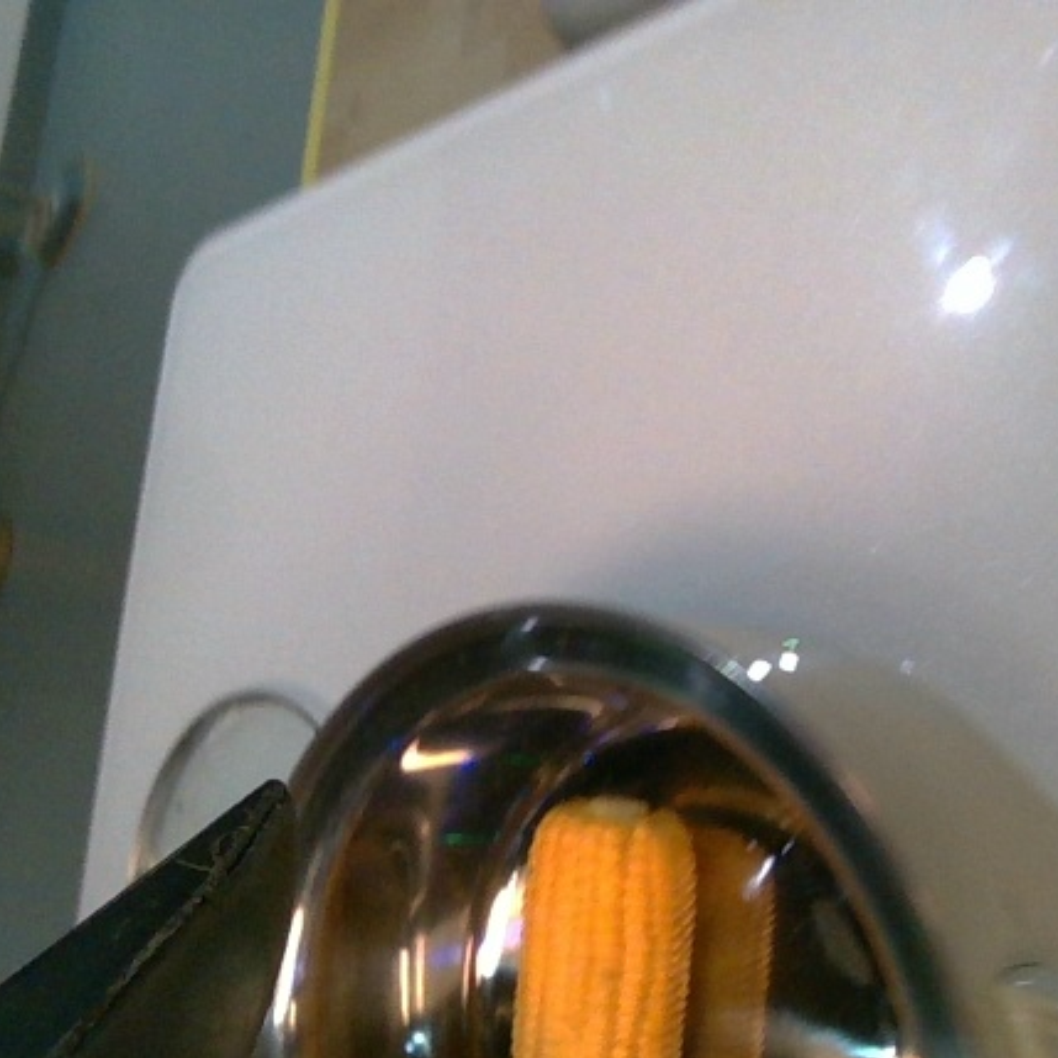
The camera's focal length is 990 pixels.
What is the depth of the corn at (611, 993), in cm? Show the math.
Real span ≈ 4.9 cm
Edge pixels: (519, 986), (684, 999)
Apparent span = sqrt((684 - 519)^2 + (999 - 986)^2) = 166 px
Distance = focal length * real span / apparent span = 990 * 4.9 / 166 = 29.2 cm
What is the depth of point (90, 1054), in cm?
6.7
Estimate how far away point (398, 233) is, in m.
0.553
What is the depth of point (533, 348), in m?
0.473
